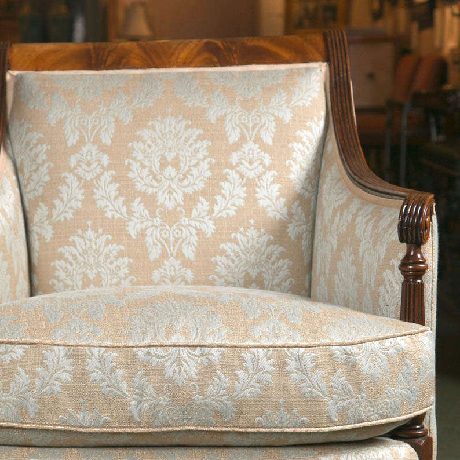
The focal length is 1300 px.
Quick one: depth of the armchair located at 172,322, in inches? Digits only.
62.5
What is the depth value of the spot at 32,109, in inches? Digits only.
81.1
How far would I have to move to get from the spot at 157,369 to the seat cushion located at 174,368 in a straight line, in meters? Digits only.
0.021
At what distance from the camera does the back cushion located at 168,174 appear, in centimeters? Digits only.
204.1
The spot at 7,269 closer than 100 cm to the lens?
No
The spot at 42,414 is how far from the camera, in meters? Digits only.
1.560
